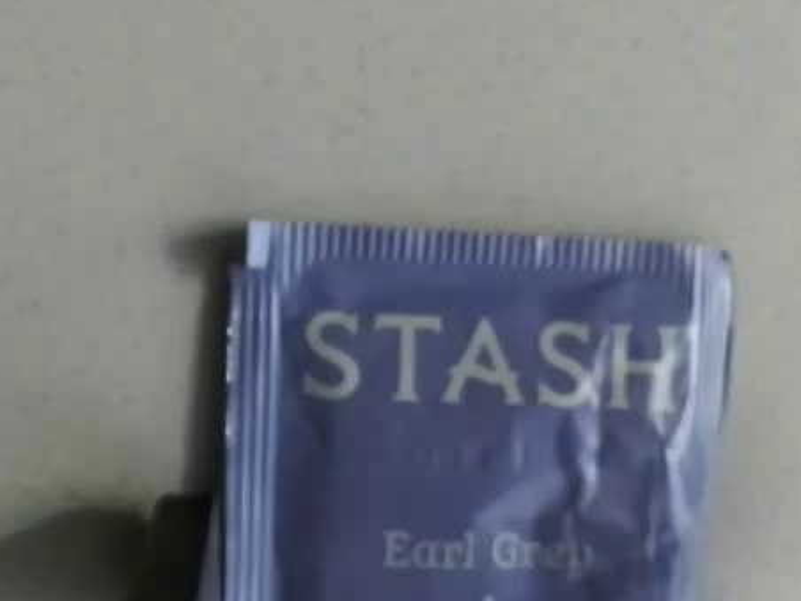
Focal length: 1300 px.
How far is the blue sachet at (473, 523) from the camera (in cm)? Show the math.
True size ≈ 6.0 cm
Edges: (224, 496), (699, 549)
Apparent size = √((699 − 224)² + (549 − 496)²) = 478 px
Distance = focal length × true size / apparent size = 1300 × 6.0 / 478 = 16.3 cm
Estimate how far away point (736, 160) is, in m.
0.169
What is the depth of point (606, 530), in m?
0.159
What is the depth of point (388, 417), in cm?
15.5
